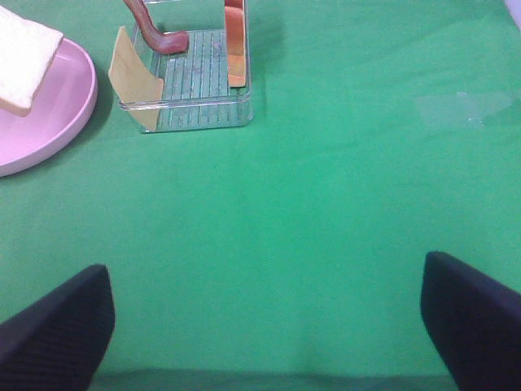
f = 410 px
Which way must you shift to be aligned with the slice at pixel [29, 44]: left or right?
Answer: left
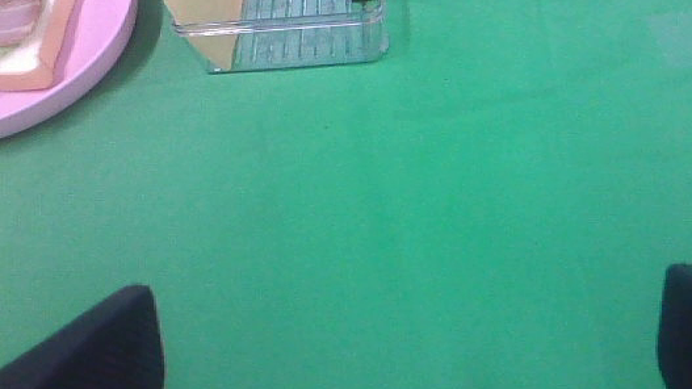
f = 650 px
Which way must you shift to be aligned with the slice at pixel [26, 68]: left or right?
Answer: left
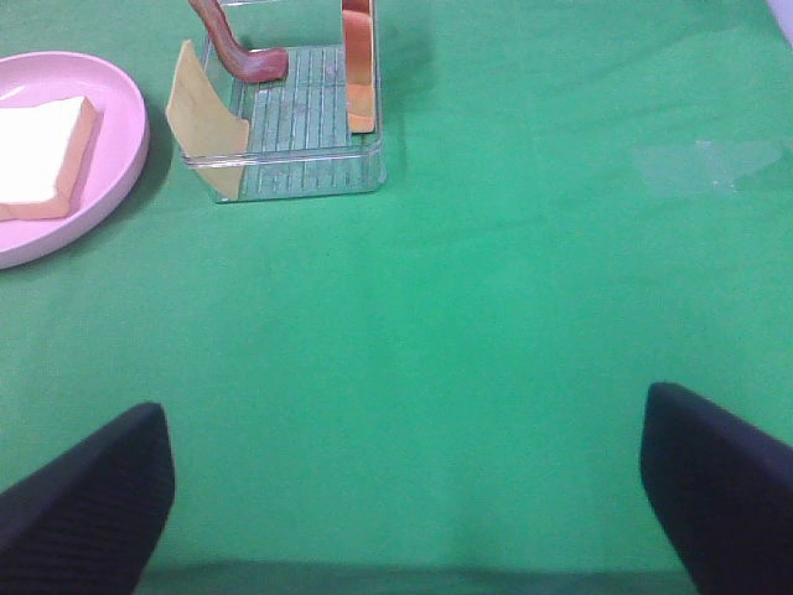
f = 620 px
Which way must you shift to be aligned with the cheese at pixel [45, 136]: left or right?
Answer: left
